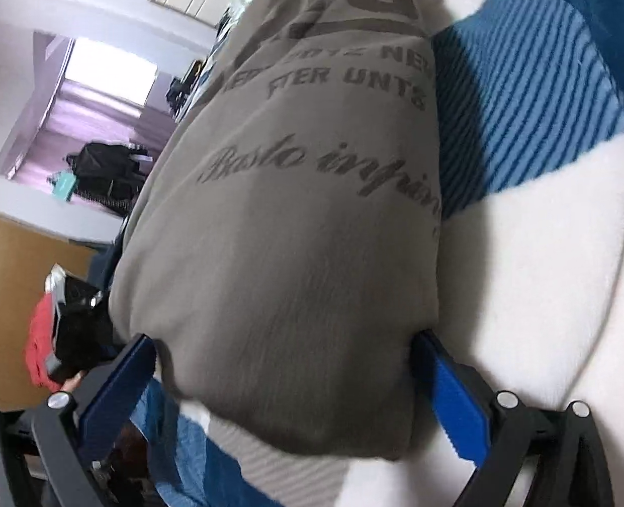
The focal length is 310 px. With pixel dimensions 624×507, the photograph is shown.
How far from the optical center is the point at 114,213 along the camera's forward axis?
238.5 cm

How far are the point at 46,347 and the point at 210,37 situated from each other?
212.6 centimetres

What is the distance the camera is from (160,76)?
9.991 ft

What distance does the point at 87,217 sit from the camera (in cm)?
207.1

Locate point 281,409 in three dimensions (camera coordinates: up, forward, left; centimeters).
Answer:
(-4.4, 7.9, 0.8)

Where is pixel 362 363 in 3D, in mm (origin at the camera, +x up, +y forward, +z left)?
(-32, 86, -15)

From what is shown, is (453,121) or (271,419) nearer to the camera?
(271,419)

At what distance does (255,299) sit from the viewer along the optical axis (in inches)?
3.32

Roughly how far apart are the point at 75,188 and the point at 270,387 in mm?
2908

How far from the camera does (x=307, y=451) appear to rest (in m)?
0.086

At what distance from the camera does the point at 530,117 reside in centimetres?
9.6

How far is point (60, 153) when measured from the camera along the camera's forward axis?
9.619ft

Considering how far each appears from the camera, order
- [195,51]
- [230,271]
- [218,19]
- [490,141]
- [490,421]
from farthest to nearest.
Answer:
[195,51], [218,19], [490,141], [230,271], [490,421]

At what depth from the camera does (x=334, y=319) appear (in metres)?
0.085

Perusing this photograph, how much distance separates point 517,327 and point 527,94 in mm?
97

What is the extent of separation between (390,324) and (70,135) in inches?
185.94

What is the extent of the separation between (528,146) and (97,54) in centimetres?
457.1

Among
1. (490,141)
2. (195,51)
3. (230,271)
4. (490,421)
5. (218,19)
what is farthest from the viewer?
(195,51)

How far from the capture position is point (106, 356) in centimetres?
29.7

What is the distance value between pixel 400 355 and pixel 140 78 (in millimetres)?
4468

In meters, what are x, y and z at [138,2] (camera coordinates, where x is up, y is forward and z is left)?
(1.695, 1.299, 1.117)

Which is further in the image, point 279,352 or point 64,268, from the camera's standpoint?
point 64,268

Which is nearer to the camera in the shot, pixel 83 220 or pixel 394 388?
pixel 394 388
